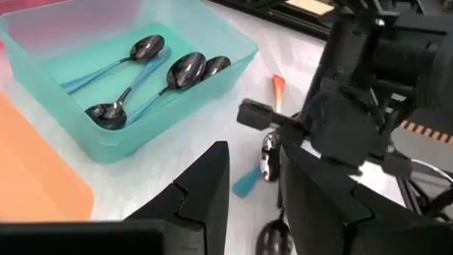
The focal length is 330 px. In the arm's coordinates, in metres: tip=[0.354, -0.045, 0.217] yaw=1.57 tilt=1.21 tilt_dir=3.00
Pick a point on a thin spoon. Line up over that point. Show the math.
Thin spoon: at (106, 114)
Going straight down, the gripper lands: below the picture
Gap right in the picture ≈ -0.073 m
Gap up in the picture ≈ 0.179 m
Picture right, in the arm's axes = (cos(yaw), sin(yaw)) = (cos(1.57), sin(1.57)) = (0.001, 1.000)
Picture up, in the arm's axes = (-sin(yaw), cos(yaw)) = (-1.000, 0.001)
Move = gap right * picture right + gap up * picture up = -0.073 * (0.001, 1.000) + 0.179 * (-1.000, 0.001) = (-0.179, -0.073) m
Target = tip + move = (0.354, -0.045) + (-0.179, -0.073) = (0.175, -0.118) m
Length of the move = sqrt((-0.179)^2 + (-0.073)^2) = 0.193 m
Lined up before the move (within 0.02 m)? 0.193 >= 0.02, so no
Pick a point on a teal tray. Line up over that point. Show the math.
Teal tray: at (65, 38)
Going straight down, the gripper lands: below the picture
Gap right in the picture ≈ -0.149 m
Gap up in the picture ≈ 0.278 m
Picture right, in the arm's axes = (cos(yaw), sin(yaw)) = (cos(1.57), sin(1.57)) = (0.001, 1.000)
Picture up, in the arm's axes = (-sin(yaw), cos(yaw)) = (-1.000, 0.001)
Move = gap right * picture right + gap up * picture up = -0.149 * (0.001, 1.000) + 0.278 * (-1.000, 0.001) = (-0.278, -0.149) m
Target = tip + move = (0.354, -0.045) + (-0.278, -0.149) = (0.076, -0.194) m
Length of the move = sqrt((-0.278)^2 + (-0.149)^2) = 0.315 m
Lined up before the move (within 0.02 m)? 0.315 >= 0.02, so no
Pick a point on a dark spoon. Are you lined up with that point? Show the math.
Dark spoon: at (185, 71)
Going straight down, the gripper lands: below the picture
Gap right in the picture ≈ 0.002 m
Gap up in the picture ≈ 0.271 m
Picture right, in the arm's axes = (cos(yaw), sin(yaw)) = (cos(1.57), sin(1.57)) = (0.001, 1.000)
Picture up, in the arm's axes = (-sin(yaw), cos(yaw)) = (-1.000, 0.001)
Move = gap right * picture right + gap up * picture up = 0.002 * (0.001, 1.000) + 0.271 * (-1.000, 0.001) = (-0.271, 0.002) m
Target = tip + move = (0.354, -0.045) + (-0.271, 0.002) = (0.083, -0.043) m
Length of the move = sqrt((-0.271)^2 + 0.002^2) = 0.271 m
Lined up (within 0.02 m)? 0.271 >= 0.02, so no
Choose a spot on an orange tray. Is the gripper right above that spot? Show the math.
Orange tray: at (22, 187)
Going straight down, the gripper lands: below the picture
Gap right in the picture ≈ -0.120 m
Gap up in the picture ≈ 0.091 m
Picture right, in the arm's axes = (cos(yaw), sin(yaw)) = (cos(1.57), sin(1.57)) = (0.001, 1.000)
Picture up, in the arm's axes = (-sin(yaw), cos(yaw)) = (-1.000, 0.001)
Move = gap right * picture right + gap up * picture up = -0.120 * (0.001, 1.000) + 0.091 * (-1.000, 0.001) = (-0.091, -0.120) m
Target = tip + move = (0.354, -0.045) + (-0.091, -0.120) = (0.263, -0.165) m
Length of the move = sqrt((-0.091)^2 + (-0.120)^2) = 0.151 m
Lined up (within 0.02 m)? 0.151 >= 0.02, so no
